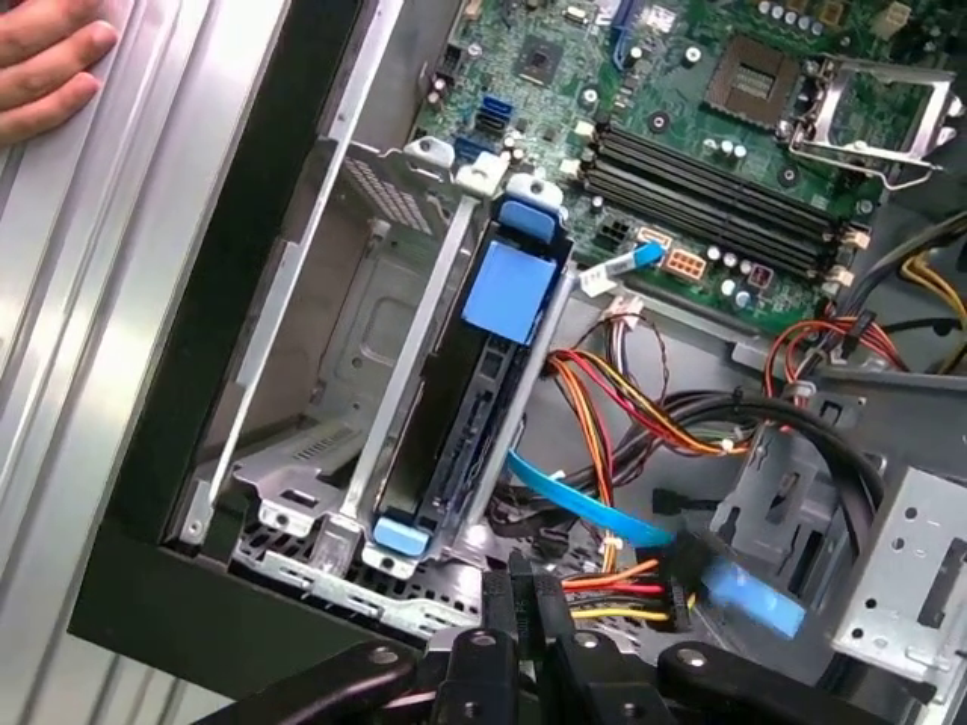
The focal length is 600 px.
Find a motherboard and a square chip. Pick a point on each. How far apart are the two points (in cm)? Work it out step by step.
Motherboard: pixel (656, 109), depth ≈ 31.5 cm
Square chip: pixel (753, 82), depth ≈ 31.2 cm
Difference in the image plane ≈ 5.2 cm
Depth difference = 31.5 - 31.2 = 0.3 cm
Straight-line distance = √(difference in the image plane² + depth difference²) = √(5.2² + 0.3²) = 5.2 cm
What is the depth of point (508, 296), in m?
0.182
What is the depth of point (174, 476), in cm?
17.1
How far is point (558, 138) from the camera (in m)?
0.316
